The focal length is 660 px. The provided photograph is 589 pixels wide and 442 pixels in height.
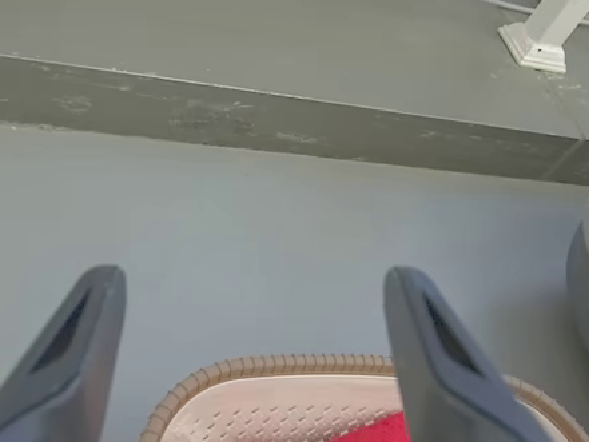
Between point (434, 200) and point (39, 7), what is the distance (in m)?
0.439

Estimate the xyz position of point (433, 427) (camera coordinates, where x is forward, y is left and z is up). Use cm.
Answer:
(8.2, -1.7, -2.6)

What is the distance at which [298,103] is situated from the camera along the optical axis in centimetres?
63.2

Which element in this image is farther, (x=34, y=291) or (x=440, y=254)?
(x=440, y=254)

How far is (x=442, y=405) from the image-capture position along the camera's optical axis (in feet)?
0.254

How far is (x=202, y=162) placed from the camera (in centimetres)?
62.9

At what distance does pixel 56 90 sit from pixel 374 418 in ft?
1.240

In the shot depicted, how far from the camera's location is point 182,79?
0.583 meters

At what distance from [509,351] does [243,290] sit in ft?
0.835

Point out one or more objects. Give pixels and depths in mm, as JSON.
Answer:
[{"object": "raised grey step", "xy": [18, 79], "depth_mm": 539}, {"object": "basket", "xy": [274, 407], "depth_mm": 393}]

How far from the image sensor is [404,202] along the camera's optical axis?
698 mm

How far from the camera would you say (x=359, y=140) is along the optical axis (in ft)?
2.268

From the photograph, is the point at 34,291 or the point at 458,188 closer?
the point at 34,291

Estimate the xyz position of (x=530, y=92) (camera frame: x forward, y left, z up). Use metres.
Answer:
(0.794, -0.273, 0.149)

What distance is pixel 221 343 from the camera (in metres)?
0.511

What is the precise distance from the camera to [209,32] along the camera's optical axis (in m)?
0.644

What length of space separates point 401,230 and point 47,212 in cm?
34.2
